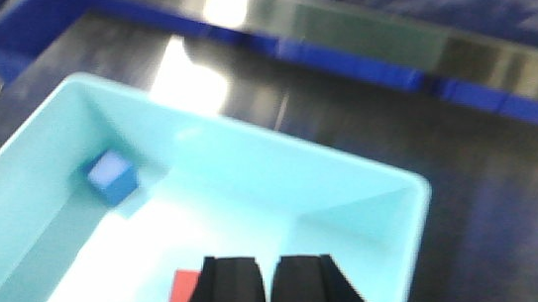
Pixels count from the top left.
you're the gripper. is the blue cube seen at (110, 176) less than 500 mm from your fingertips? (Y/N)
Y.
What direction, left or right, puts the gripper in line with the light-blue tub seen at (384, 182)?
Going by the photo, right.
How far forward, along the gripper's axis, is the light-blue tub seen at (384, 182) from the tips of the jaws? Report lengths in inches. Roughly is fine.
10 in in the pointing direction.
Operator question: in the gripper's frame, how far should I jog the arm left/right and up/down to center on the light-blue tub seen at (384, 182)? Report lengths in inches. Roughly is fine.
It's 4 in right and 3 in down.
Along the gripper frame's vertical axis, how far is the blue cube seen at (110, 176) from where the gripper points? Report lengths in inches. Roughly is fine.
Go 4 in down.
